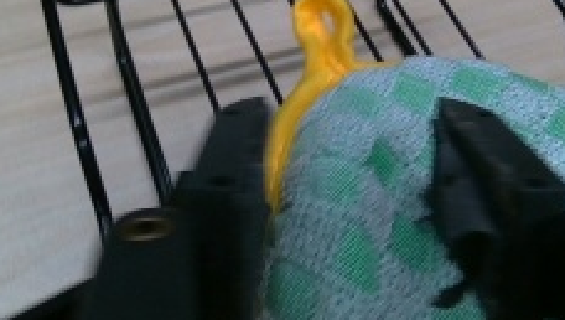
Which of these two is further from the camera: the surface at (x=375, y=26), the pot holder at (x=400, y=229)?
The surface at (x=375, y=26).

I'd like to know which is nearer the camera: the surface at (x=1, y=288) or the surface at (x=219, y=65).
The surface at (x=1, y=288).

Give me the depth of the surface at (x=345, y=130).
~4.2 in.

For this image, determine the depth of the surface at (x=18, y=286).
~6.1 in.

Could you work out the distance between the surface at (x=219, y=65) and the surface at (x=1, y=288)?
~3.9 in.

